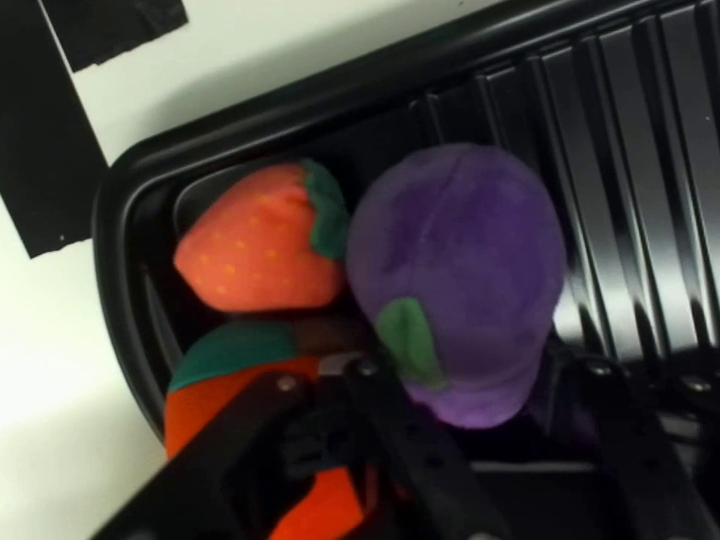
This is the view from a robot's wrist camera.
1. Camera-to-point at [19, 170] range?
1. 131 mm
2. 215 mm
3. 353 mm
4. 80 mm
2
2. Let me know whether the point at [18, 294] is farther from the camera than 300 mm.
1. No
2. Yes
1
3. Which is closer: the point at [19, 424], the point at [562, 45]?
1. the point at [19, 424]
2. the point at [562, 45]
2
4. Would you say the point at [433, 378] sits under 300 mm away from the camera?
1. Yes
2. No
1
